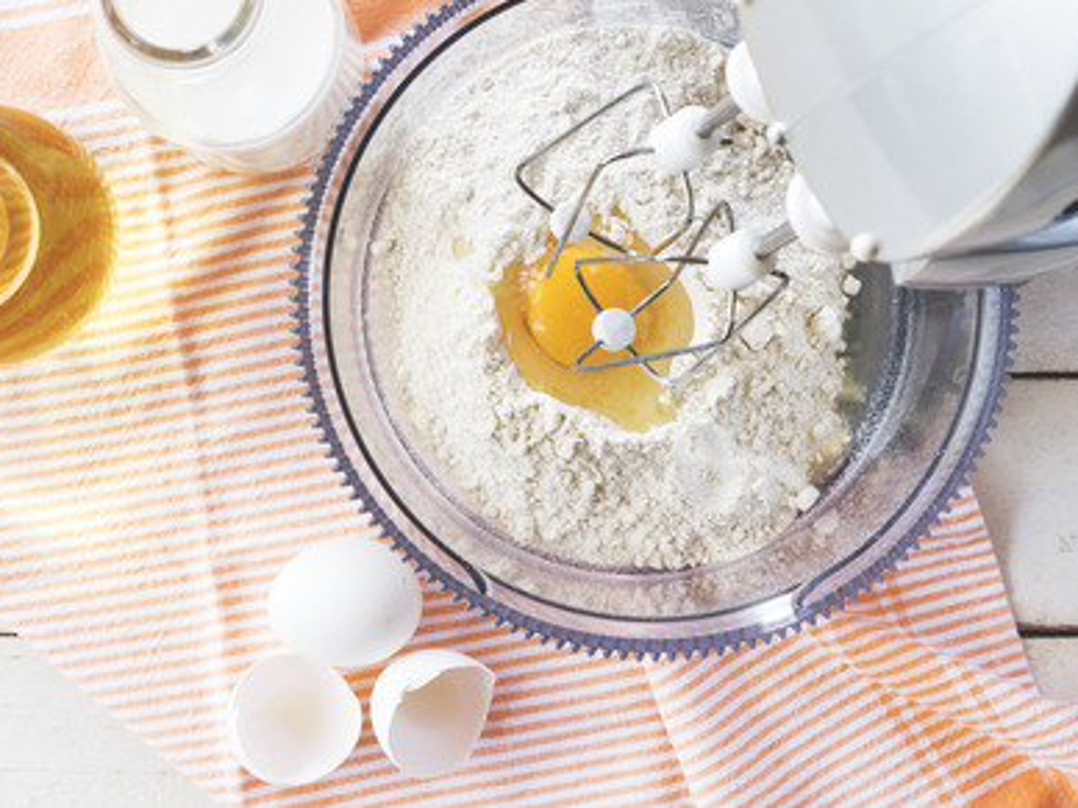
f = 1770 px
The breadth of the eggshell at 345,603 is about 5 cm.
